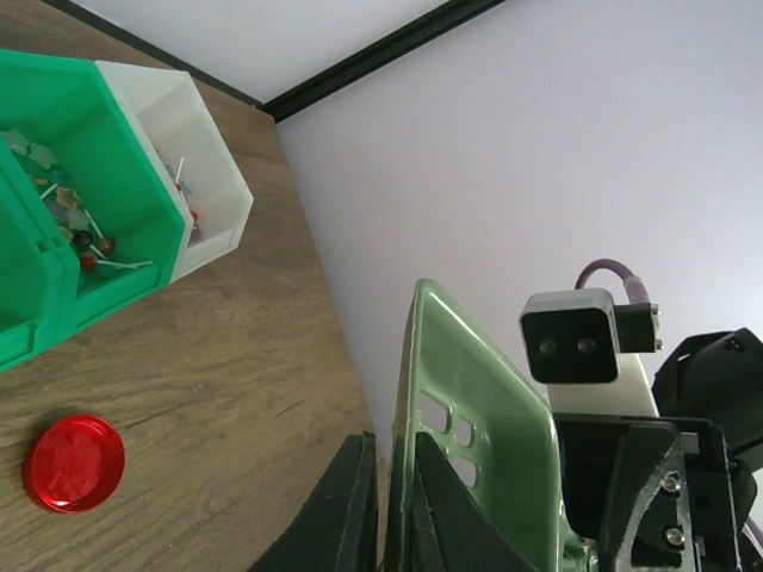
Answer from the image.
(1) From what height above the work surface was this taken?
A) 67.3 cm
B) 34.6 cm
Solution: B) 34.6 cm
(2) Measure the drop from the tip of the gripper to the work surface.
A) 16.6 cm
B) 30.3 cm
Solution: B) 30.3 cm
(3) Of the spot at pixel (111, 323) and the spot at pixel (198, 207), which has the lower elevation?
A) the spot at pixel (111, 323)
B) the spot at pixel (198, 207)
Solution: A) the spot at pixel (111, 323)
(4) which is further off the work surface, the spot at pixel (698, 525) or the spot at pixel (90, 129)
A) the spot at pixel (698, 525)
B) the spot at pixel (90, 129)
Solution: A) the spot at pixel (698, 525)
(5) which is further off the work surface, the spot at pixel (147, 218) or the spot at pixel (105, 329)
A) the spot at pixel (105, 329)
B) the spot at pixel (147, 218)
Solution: B) the spot at pixel (147, 218)
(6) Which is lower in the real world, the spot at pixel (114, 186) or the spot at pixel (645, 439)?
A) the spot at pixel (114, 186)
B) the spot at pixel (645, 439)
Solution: A) the spot at pixel (114, 186)
